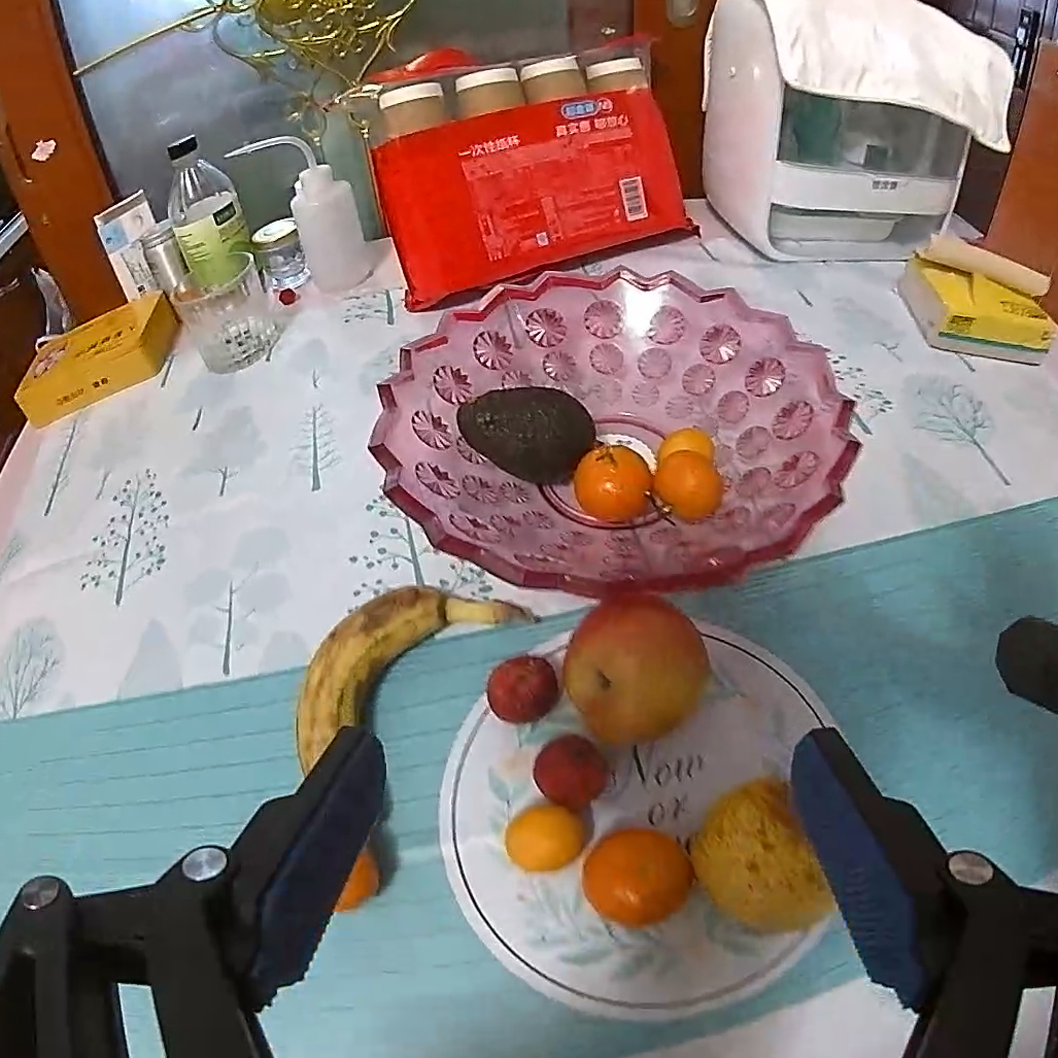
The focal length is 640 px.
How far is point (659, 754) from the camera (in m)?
0.30
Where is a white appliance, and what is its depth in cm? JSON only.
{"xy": [843, 142], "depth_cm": 44.1}
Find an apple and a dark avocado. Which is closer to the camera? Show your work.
Apple: pixel (637, 668), depth ≈ 26.5 cm
Dark avocado: pixel (525, 431), depth ≈ 34.9 cm
Compare the depths: 26.5 < 34.9
Answer: apple
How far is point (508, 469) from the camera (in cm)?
36.6
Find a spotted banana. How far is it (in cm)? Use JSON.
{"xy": [359, 657], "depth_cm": 30.1}
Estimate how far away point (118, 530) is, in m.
0.39
